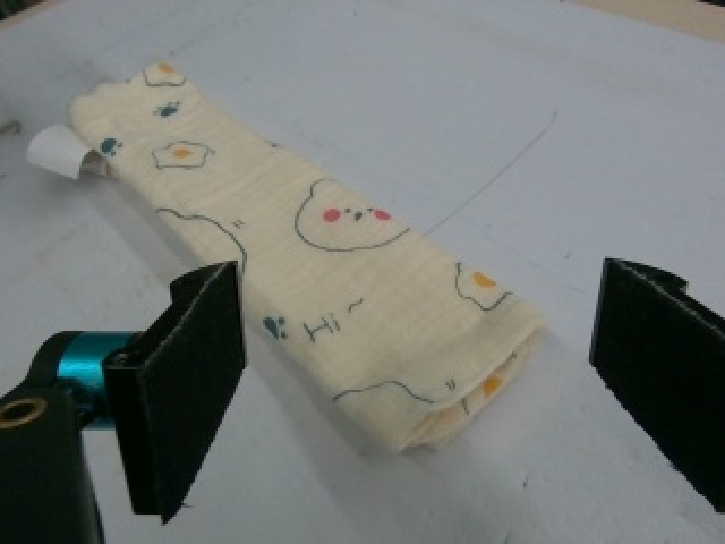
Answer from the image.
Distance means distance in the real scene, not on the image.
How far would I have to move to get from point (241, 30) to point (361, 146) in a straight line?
They're about 18.7cm apart.
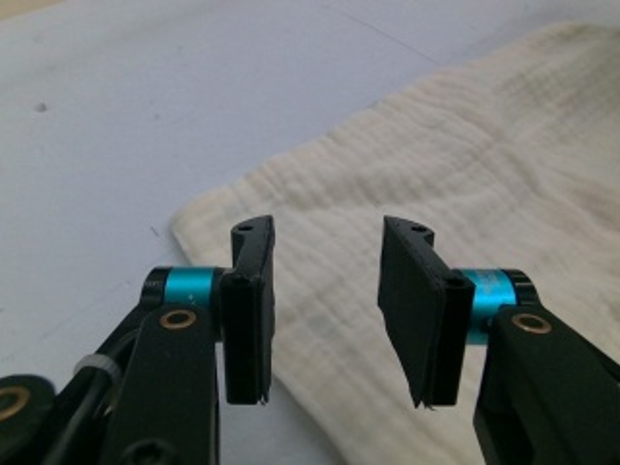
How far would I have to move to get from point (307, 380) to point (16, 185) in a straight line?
They're about 14.8cm apart.
